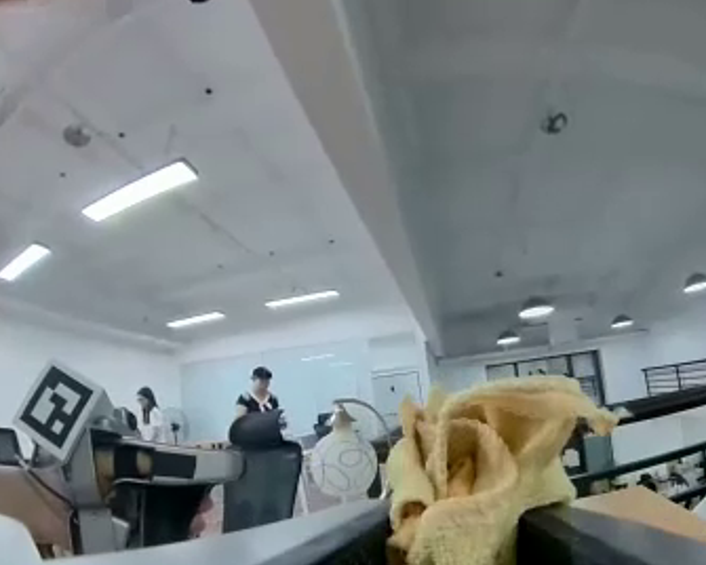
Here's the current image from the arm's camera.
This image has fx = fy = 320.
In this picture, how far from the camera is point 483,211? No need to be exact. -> ~388cm
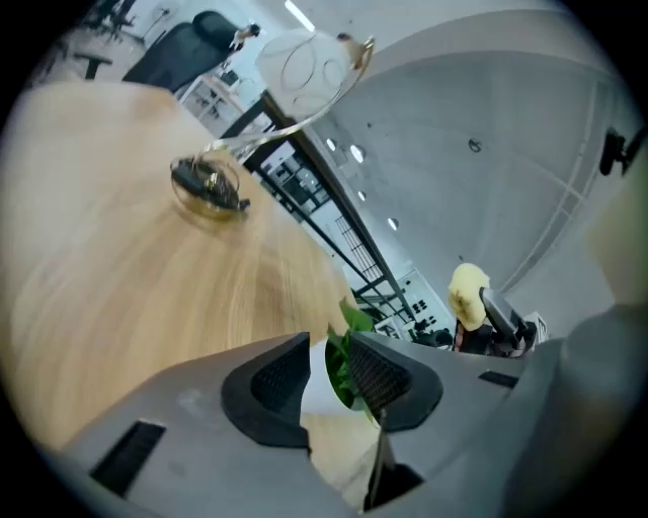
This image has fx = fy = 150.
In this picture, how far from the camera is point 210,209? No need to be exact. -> ~24cm
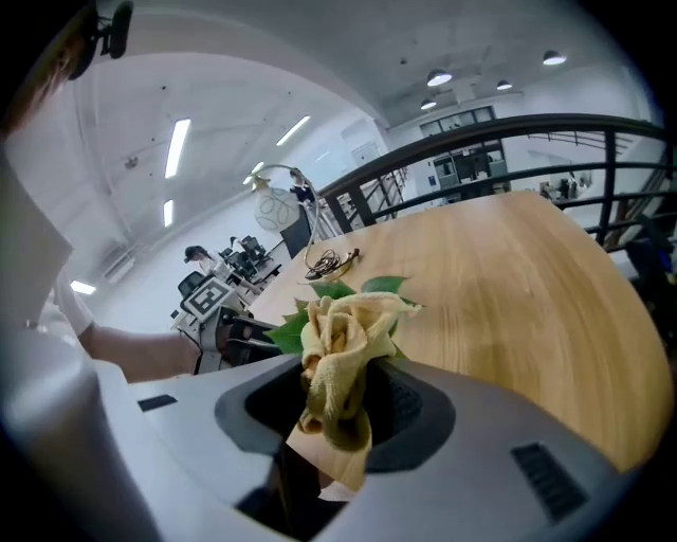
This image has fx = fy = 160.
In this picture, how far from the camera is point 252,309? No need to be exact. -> ~68cm
